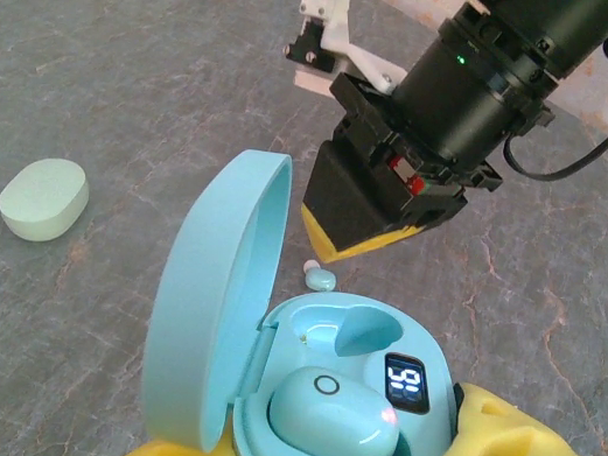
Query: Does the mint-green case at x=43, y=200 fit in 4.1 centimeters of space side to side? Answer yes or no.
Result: No.
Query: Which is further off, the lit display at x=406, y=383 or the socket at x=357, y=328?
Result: The socket.
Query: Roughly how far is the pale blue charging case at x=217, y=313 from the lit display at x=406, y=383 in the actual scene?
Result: 4.4 centimeters.
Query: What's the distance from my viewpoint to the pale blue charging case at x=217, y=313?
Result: 5.9 centimeters.
